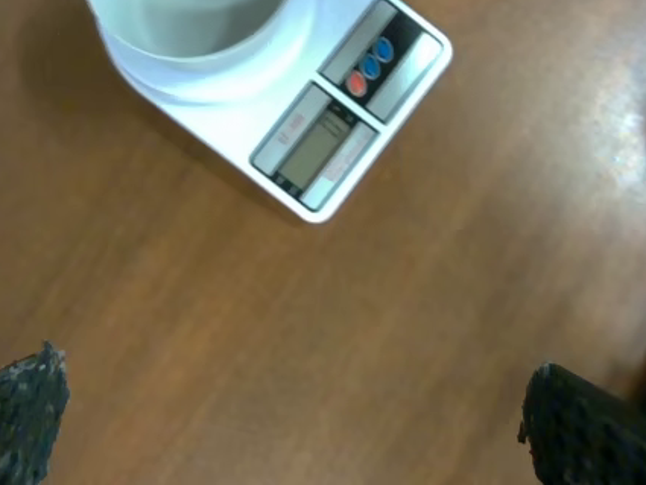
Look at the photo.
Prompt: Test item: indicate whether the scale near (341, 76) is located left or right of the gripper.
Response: right

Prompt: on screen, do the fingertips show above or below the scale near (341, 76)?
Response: below

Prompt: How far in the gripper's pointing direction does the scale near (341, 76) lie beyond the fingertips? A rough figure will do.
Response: 26 cm

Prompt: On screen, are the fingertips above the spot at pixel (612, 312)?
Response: no

